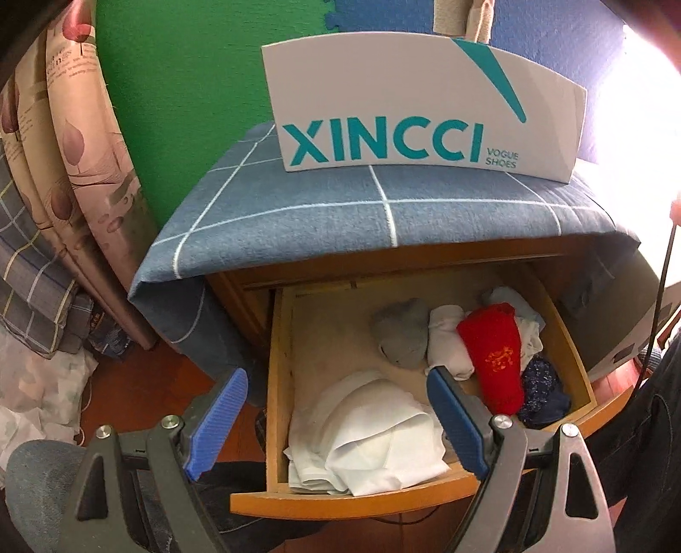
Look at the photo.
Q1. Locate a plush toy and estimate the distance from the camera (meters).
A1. Not visible

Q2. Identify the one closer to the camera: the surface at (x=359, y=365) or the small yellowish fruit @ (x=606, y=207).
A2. Not visible

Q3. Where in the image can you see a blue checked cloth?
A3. (x=298, y=213)

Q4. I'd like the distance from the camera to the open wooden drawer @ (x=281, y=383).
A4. About 0.256 meters

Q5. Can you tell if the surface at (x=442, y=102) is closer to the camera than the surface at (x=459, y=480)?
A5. Nope

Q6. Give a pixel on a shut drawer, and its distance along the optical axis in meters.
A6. Can't see any shut drawer

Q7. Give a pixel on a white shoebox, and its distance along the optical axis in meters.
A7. (x=426, y=106), 0.151 meters

